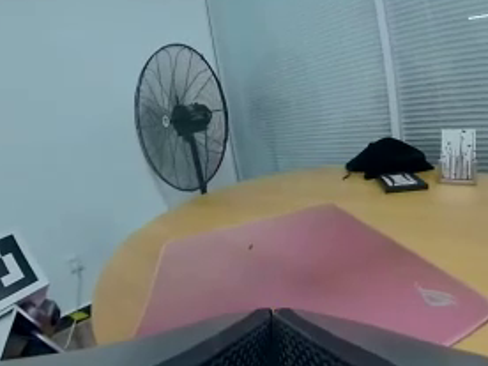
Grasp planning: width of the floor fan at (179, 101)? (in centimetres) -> 48.5 centimetres, roughly.
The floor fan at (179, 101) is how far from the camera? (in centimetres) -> Roughly 132.7 centimetres.
